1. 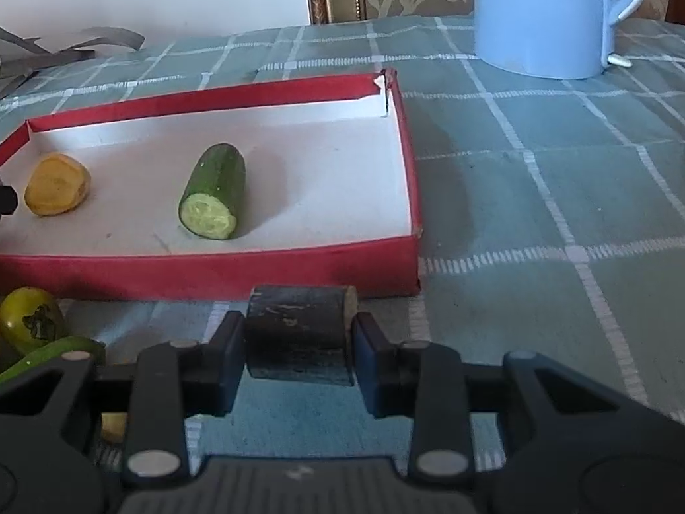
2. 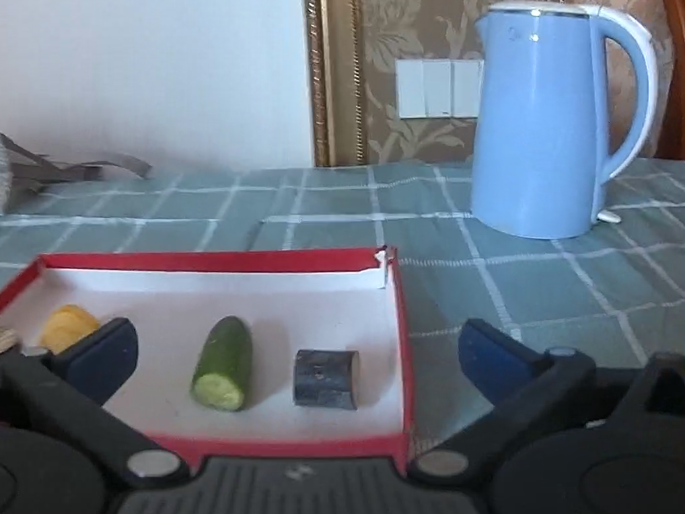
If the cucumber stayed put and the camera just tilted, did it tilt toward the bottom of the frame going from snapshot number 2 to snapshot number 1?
yes
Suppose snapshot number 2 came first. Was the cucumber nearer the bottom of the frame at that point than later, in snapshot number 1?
yes
